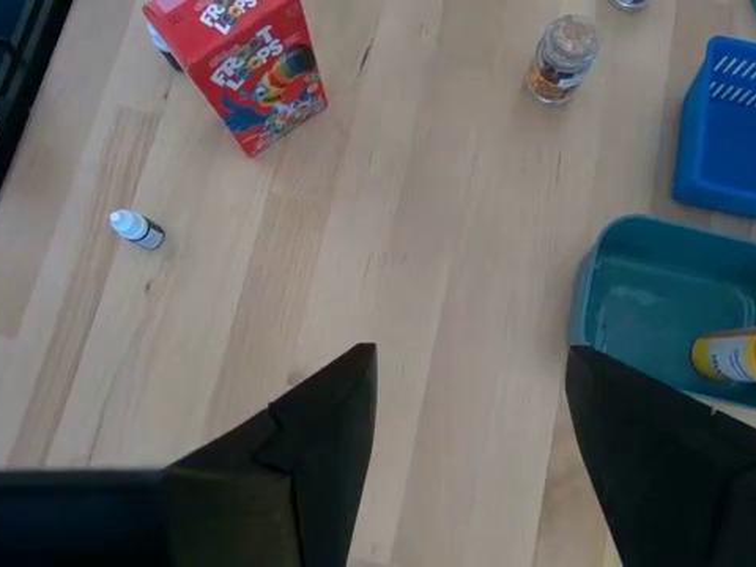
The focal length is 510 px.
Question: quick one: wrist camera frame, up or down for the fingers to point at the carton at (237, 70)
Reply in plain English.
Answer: Up from the camera's view.

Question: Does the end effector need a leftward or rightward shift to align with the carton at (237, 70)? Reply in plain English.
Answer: Looks like left.

